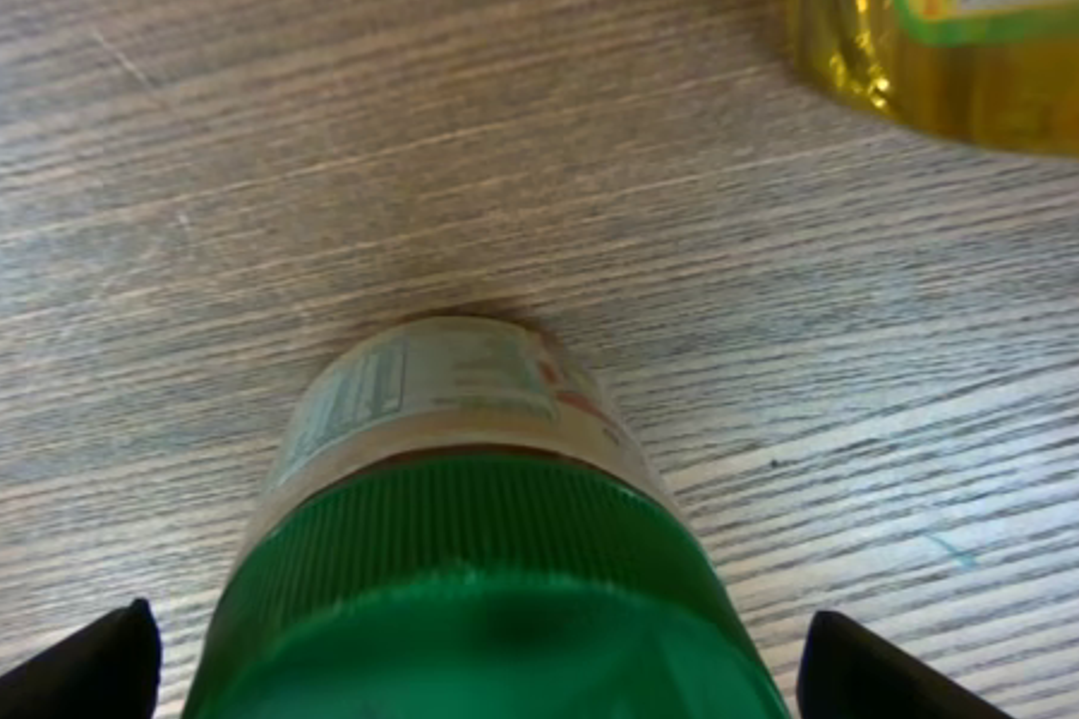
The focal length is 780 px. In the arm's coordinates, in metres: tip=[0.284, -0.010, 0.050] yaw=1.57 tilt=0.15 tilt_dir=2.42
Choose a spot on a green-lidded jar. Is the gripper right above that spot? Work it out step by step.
Green-lidded jar: pixel (478, 638)
Going straight down, the gripper lands at: (449, 440)
Offset right in the picture ≈ -0.001 m
Offset up in the picture ≈ 0.017 m, ignoring height (the point only appears below the landing spot because of the viewpoint)
Picture right, in the arm's axes = (cos(yaw), sin(yaw)) = (cos(1.57), sin(1.57)) = (0.001, 1.000)
Picture up, in the arm's axes = (-sin(yaw), cos(yaw)) = (-1.000, 0.001)
Move = offset right × picture right + offset up × picture up = -0.001 × (0.001, 1.000) + 0.017 × (-1.000, 0.001) = (-0.017, -0.001) m
New position = tip + move = (0.284, -0.010) + (-0.017, -0.001) = (0.267, -0.011) m
Length of the move = √((-0.017)² + (-0.001)²) = 0.017 m
Lined up (within 0.02 m)? 0.017 < 0.02, so yes
